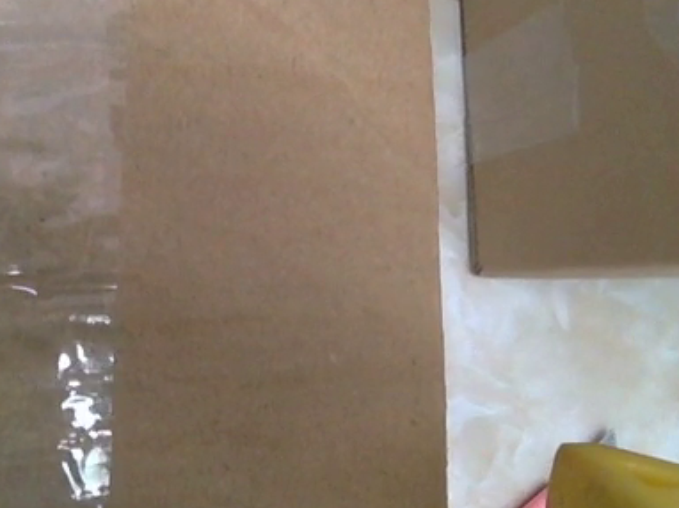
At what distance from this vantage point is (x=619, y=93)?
21.3 centimetres

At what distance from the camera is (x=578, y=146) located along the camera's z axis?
0.756 ft

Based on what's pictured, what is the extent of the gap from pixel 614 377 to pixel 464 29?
16.4 centimetres

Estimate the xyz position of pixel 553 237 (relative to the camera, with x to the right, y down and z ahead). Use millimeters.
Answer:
(71, -6, 243)

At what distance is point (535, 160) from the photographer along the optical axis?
0.250m

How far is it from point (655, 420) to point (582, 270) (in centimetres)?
12.9

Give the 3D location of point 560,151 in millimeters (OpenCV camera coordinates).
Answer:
(73, -34, 238)

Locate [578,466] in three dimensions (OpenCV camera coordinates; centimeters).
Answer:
(3.0, 2.6, 9.2)

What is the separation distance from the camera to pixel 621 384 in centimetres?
32.1

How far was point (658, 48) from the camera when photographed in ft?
0.651

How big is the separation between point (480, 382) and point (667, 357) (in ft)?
0.323

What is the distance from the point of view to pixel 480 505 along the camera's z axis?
29.1 cm

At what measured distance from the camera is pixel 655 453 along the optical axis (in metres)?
0.327

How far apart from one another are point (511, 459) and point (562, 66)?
158 millimetres

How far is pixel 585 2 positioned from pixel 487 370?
0.145m

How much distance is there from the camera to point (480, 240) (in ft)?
0.931

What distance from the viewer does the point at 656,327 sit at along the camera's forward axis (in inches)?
12.98
